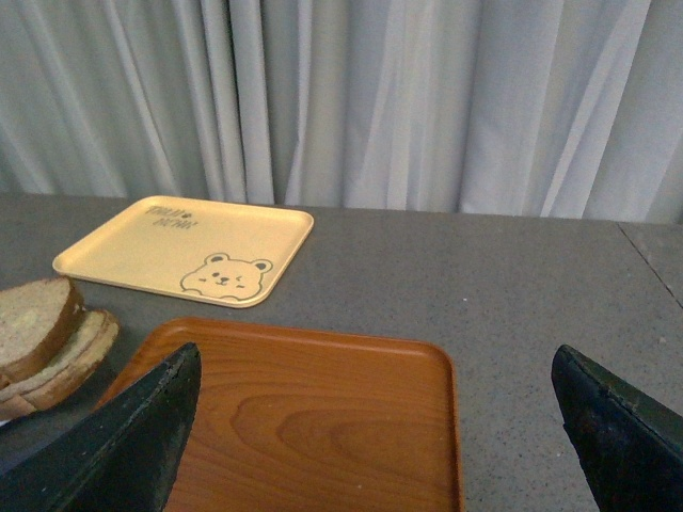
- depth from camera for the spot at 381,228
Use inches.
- About 25.4 in
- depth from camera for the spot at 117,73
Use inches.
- About 25.1 in
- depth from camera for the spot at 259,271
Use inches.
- About 21.7 in
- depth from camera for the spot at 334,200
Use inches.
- About 27.9 in
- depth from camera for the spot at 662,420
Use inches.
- About 2.8 in
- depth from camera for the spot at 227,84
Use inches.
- About 23.9 in
